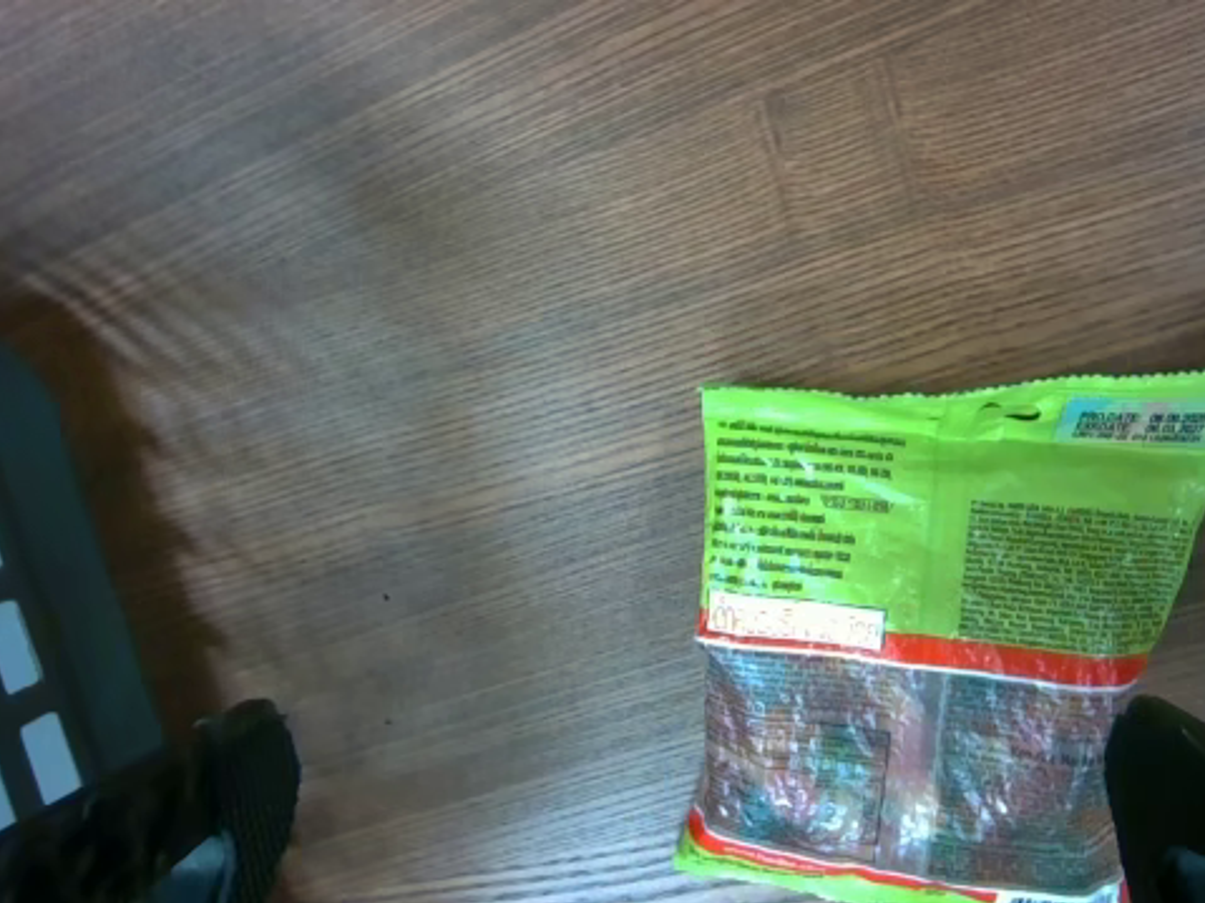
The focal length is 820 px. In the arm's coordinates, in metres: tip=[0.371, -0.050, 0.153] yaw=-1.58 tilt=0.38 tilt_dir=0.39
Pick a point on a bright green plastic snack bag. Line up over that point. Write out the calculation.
Bright green plastic snack bag: at (952, 531)
Where the gripper would land: (778, 527)
Offset right in the image ~ 0.047 m
Offset up in the image ~ 0.000 m
Image right, in the arm's axes = (cos(yaw), sin(yaw)) = (cos(-1.58), sin(-1.58)) = (-0.009, -1.000)
Image up, in the arm's axes = (-sin(yaw), cos(yaw)) = (1.000, -0.009)
Move = offset right * image right + offset up * image up = 0.047 * (-0.009, -1.000) + 0.000 * (1.000, -0.009) = (0.000, -0.047) m
Target = tip + move = (0.371, -0.050) + (0.000, -0.047) = (0.371, -0.097) m
Distance to move = sqrt(0.000**2 + (-0.047)**2) = 0.047 m
Lined up to begin with (within 0.02 m)? 0.047 >= 0.02, so no
